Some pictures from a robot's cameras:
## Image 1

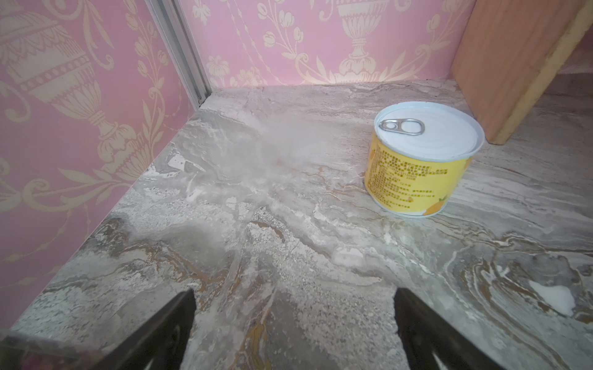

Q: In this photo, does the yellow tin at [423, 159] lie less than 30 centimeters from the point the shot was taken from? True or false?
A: True.
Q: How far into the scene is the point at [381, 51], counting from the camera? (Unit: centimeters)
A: The depth is 35.9 centimeters.
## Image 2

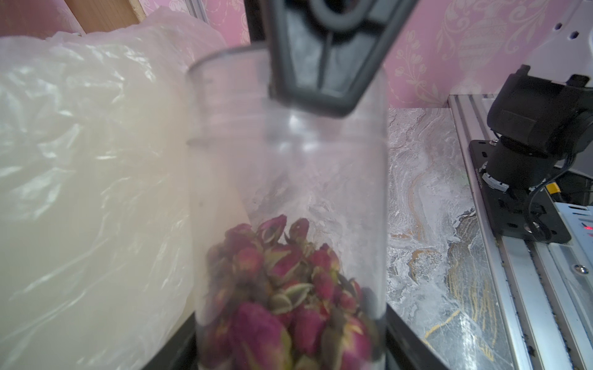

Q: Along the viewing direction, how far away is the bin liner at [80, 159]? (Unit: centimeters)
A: It's 7.6 centimeters away.
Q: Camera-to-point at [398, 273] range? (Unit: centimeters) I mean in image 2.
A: 25.6 centimeters from the camera.
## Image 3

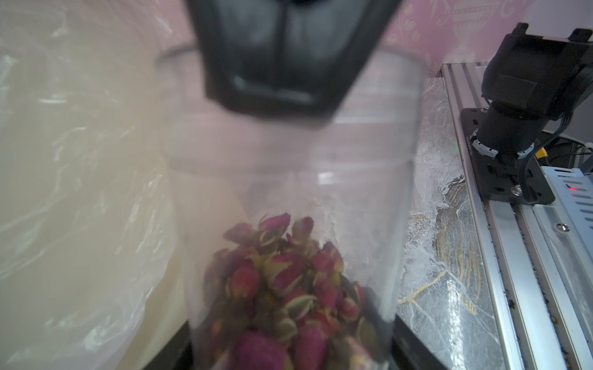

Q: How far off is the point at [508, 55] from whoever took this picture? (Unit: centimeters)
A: Close to 24.2 centimeters.
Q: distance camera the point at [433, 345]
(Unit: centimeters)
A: Somewhere near 18.9 centimeters.
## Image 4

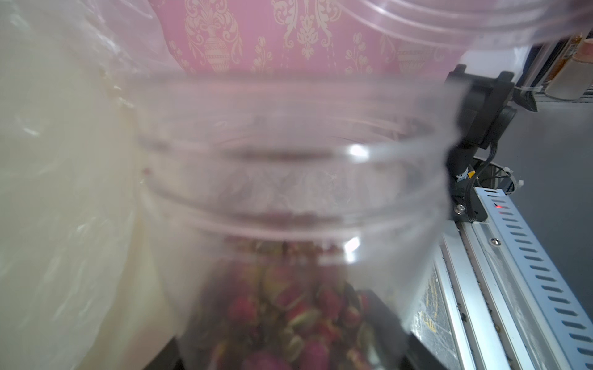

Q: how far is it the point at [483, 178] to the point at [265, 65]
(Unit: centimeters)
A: Somewhere around 59.2 centimeters.
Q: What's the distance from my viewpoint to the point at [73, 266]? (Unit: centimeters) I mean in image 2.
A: Its depth is about 7.7 centimeters.
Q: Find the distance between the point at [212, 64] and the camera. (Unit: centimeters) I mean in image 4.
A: Estimated at 66.6 centimeters.
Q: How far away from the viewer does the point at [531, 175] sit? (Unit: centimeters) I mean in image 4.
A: 34.8 centimeters from the camera.
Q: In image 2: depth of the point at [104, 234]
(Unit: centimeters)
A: 8.4 centimeters.
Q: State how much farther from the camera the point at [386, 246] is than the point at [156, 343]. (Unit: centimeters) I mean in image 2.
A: Around 17.5 centimeters, I think.
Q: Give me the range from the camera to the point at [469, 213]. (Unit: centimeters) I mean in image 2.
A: It's about 29.8 centimeters away.
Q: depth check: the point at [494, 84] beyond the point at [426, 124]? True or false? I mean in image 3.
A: False.
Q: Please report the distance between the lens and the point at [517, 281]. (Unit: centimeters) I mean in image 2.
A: Looks like 23.2 centimeters.
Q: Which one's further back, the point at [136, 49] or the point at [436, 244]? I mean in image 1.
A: The point at [136, 49] is farther.
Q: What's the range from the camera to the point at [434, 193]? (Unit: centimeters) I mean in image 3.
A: Maybe 29.3 centimeters.
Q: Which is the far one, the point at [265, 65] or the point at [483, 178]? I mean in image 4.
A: Looks like the point at [265, 65].
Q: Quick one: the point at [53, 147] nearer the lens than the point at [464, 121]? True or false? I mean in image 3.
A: True.
